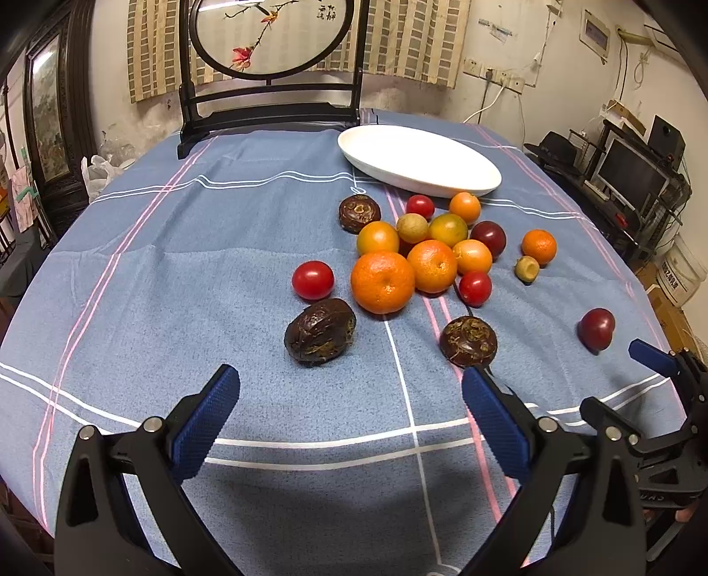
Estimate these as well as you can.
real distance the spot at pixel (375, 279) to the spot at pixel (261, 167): 0.281 meters
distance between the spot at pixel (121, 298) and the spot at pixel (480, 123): 1.428 meters
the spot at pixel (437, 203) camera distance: 0.315 meters
